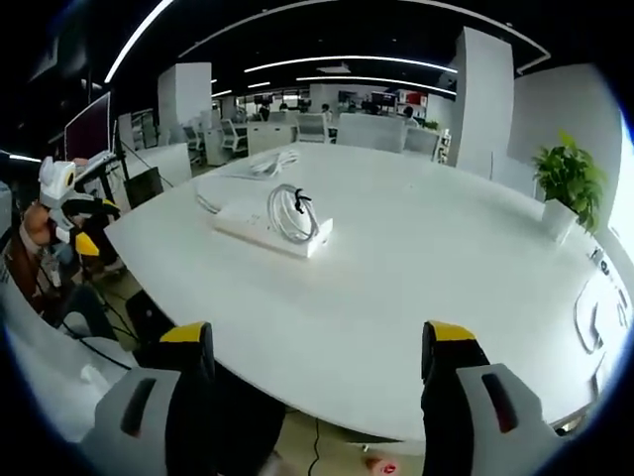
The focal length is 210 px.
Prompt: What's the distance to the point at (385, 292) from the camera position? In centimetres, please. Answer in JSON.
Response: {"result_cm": 24.9}

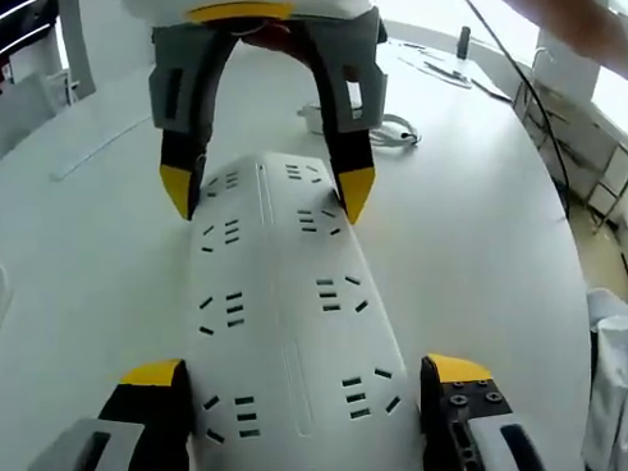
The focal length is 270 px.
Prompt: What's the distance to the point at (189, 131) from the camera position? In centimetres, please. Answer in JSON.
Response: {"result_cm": 12.3}

